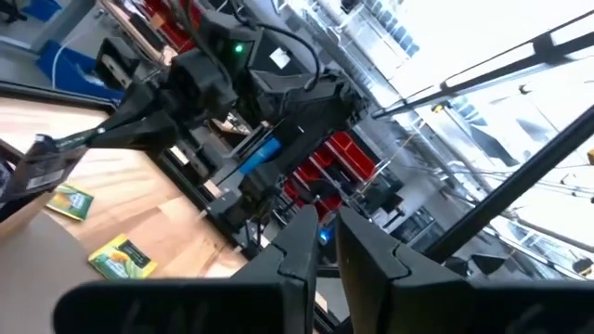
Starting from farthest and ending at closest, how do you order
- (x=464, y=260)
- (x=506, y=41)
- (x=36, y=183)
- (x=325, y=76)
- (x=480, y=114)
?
(x=464, y=260)
(x=480, y=114)
(x=506, y=41)
(x=325, y=76)
(x=36, y=183)

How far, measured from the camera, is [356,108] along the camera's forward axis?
60.5 centimetres

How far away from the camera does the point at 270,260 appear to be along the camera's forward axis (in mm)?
67

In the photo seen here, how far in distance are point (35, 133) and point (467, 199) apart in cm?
464.9

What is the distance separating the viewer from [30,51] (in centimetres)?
221.7

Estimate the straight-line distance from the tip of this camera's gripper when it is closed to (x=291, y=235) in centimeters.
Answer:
3.1

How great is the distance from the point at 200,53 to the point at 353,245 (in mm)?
313

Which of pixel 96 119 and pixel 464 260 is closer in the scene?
pixel 96 119

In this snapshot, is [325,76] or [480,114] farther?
[480,114]

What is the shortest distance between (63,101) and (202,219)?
332 millimetres

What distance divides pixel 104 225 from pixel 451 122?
13.879ft

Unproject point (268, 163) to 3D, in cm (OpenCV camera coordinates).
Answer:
(-6.6, -1.3, 65.1)

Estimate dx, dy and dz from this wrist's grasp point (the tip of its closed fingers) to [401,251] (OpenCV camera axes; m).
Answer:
(0.013, 0.000, -0.040)

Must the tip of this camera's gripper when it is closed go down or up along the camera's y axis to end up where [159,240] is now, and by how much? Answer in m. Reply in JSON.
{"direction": "down", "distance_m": 0.093}

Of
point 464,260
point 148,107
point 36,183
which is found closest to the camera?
point 36,183

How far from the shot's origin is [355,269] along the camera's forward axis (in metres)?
0.078

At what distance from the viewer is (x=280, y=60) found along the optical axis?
4639mm

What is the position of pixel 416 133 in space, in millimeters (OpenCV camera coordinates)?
(1627, -512, 4179)

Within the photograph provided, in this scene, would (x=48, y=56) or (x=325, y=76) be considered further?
(x=48, y=56)

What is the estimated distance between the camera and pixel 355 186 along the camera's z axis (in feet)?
13.689

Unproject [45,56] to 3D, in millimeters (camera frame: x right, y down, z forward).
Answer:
(-1902, -851, 2223)

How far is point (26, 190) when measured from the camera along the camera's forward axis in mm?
261

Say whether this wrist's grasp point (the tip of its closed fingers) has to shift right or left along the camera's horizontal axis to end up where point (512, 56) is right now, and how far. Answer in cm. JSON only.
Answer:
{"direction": "right", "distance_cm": 135.8}

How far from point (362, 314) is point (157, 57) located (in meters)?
2.182

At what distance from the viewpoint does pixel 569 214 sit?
3.192m

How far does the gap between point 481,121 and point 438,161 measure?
2.530ft

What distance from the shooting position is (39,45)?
2.252 m
